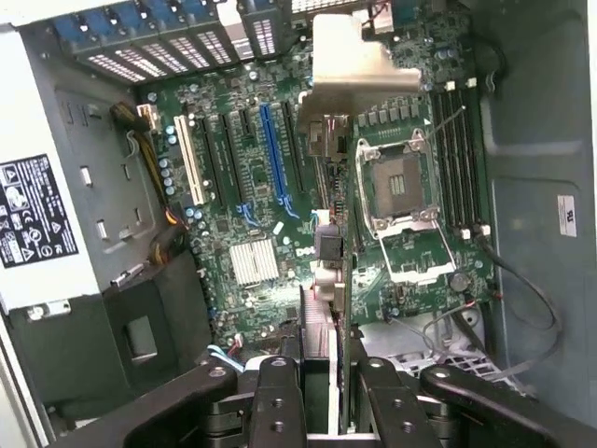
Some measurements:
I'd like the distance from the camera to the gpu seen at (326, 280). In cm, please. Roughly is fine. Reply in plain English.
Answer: The range from the camera to the gpu seen at (326, 280) is 14 cm.
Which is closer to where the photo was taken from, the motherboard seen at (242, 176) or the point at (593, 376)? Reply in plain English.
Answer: Looking at the motherboard seen at (242, 176) and the point at (593, 376), what sits nearer the lens is the point at (593, 376).
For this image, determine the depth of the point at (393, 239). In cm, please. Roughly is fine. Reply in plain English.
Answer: The point at (393, 239) has a depth from the camera of 38 cm.
